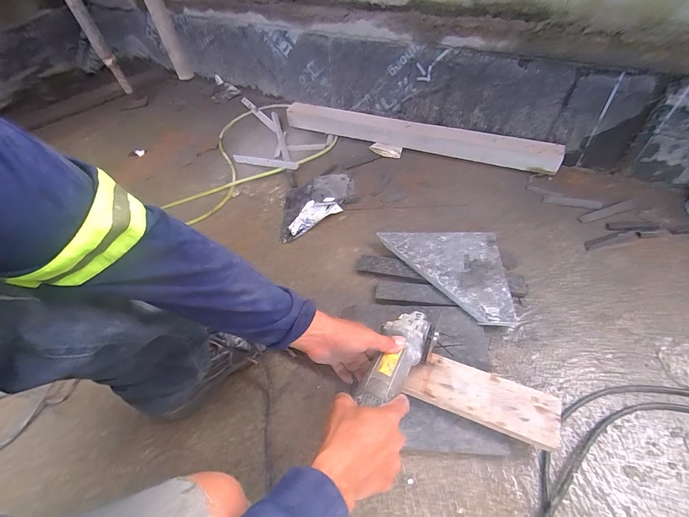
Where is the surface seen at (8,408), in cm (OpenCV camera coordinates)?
(-64.1, 28.6, 62.7)

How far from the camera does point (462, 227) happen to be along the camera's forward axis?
2.663 feet

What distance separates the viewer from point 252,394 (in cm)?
61.1

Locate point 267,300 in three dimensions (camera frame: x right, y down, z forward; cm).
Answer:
(-9.5, 5.1, 40.5)

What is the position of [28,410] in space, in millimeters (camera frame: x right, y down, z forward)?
(-605, 291, 629)

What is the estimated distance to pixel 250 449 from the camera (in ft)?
1.835

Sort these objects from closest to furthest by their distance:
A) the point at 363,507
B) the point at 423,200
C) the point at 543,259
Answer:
the point at 363,507
the point at 543,259
the point at 423,200

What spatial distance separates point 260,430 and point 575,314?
647mm

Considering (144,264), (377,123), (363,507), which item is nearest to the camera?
(144,264)

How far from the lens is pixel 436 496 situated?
19.47 inches

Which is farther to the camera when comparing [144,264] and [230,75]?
[230,75]

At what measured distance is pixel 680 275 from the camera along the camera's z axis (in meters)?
0.694

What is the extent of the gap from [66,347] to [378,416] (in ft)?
1.062

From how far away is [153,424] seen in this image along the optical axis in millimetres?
598

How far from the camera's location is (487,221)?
2.694ft

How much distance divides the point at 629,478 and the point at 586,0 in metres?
0.964

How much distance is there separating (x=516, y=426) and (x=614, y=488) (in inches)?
6.35

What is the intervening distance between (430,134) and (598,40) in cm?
41.7

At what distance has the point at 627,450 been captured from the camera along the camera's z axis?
51.1cm

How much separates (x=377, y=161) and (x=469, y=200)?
31.9cm

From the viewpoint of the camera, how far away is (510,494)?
48.8 cm

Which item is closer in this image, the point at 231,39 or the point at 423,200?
the point at 423,200

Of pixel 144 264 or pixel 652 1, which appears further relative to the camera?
pixel 652 1
